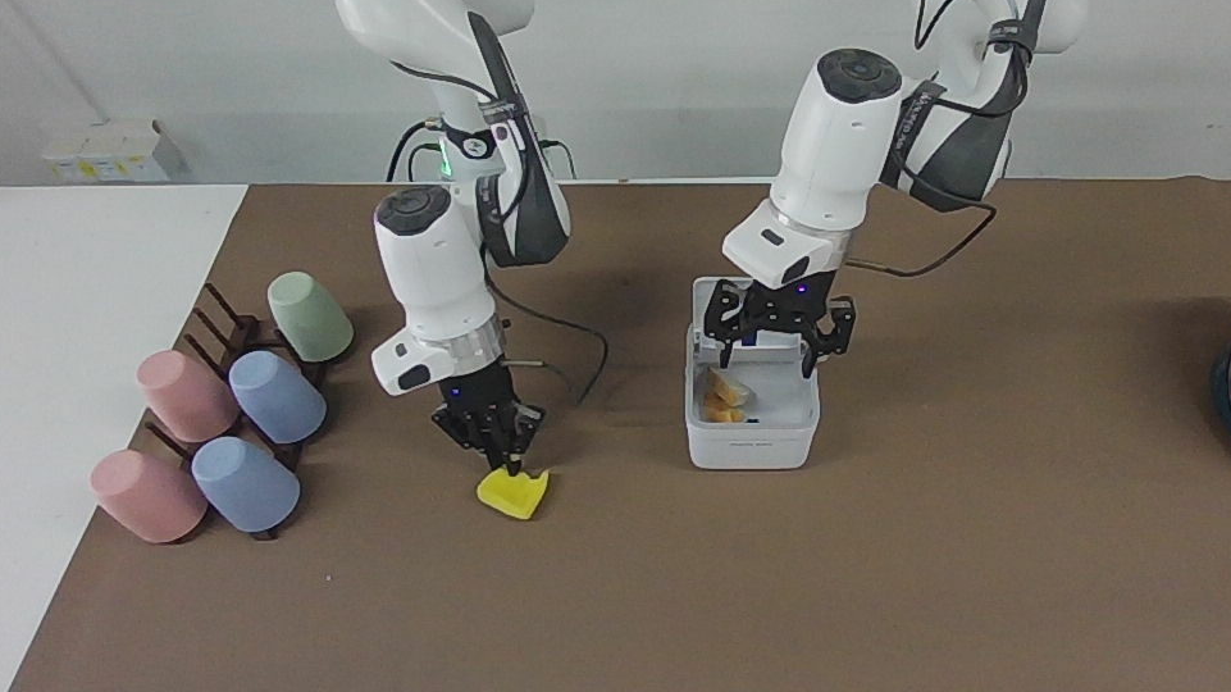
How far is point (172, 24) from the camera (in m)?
1.67
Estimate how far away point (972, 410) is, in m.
1.01
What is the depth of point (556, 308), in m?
1.10
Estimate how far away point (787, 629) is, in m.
0.85
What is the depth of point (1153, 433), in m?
0.99
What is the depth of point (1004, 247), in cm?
117.1
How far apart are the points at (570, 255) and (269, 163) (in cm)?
126.7
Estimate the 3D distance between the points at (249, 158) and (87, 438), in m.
1.21
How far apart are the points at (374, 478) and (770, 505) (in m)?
0.47
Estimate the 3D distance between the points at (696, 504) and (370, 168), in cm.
148.3
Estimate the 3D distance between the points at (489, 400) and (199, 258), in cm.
61.9
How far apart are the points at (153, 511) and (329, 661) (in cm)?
24.7
